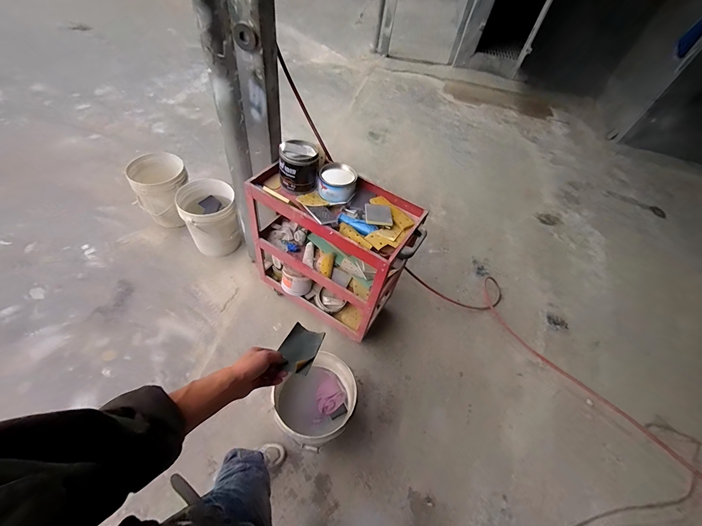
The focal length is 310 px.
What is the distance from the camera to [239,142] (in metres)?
1.267

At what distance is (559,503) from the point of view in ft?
4.118

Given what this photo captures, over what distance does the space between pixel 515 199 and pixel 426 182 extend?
0.694 meters

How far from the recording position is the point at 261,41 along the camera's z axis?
0.902m

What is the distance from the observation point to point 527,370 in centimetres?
156.4

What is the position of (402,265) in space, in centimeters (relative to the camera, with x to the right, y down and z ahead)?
(23.6, 1.3, 141.0)

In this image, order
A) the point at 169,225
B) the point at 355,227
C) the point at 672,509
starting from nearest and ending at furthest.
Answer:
the point at 355,227 < the point at 672,509 < the point at 169,225

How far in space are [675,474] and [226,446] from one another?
1.919 m

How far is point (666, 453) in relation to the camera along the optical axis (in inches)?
53.67

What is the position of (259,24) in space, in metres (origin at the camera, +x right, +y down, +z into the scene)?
(-0.257, -0.672, 0.865)

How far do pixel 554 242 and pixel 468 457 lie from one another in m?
1.549

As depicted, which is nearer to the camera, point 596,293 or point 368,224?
point 368,224

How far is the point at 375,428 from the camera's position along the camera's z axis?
4.462 feet

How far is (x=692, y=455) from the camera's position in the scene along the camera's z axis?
1.322 metres

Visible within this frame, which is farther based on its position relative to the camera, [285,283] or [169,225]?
[169,225]

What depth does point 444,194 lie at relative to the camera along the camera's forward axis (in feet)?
8.095

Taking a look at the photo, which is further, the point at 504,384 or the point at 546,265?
the point at 546,265

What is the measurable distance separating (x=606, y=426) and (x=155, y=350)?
7.034 feet

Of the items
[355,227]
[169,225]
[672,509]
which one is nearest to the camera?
[355,227]

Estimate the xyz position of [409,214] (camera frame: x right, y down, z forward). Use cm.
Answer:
(23.1, -19.4, 122.2)

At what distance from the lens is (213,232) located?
1.708 m

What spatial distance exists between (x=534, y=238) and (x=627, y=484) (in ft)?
4.601

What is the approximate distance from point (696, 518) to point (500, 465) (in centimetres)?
75.0
